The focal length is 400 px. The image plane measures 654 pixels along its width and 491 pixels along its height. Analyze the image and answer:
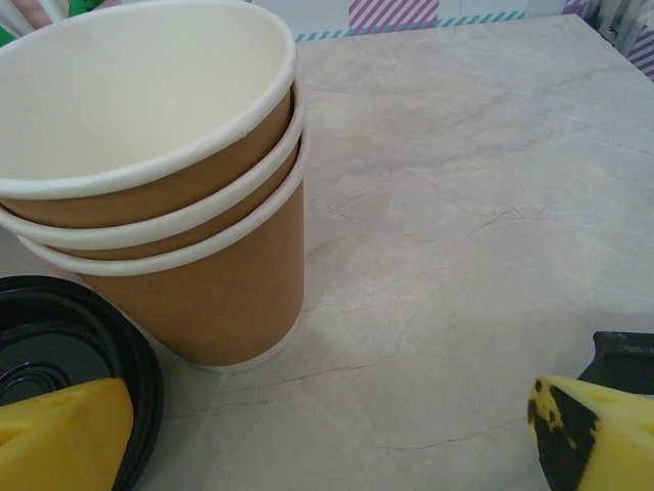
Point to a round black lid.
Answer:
(72,357)

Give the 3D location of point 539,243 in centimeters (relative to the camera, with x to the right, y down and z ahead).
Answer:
(11.0, -0.1, 20.2)

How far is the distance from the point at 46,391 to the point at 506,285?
192 millimetres

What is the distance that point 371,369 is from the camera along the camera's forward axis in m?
0.167

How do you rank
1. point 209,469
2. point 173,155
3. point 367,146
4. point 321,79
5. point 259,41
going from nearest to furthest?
point 173,155 → point 259,41 → point 209,469 → point 367,146 → point 321,79

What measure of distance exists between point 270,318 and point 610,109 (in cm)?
27.4

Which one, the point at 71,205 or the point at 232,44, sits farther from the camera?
the point at 232,44

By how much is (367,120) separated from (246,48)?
0.170m

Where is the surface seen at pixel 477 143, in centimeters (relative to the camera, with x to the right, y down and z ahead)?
(10.0, -6.6, 25.6)

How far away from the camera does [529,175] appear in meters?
0.234

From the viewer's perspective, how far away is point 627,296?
18.0cm

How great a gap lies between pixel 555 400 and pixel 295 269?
0.289 ft

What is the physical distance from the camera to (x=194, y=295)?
4.28 inches

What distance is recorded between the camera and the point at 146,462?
13.6 cm

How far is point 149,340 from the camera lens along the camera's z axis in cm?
18.3

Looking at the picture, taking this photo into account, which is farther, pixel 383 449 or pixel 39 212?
pixel 383 449

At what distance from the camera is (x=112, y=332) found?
0.136 meters

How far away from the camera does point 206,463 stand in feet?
0.487
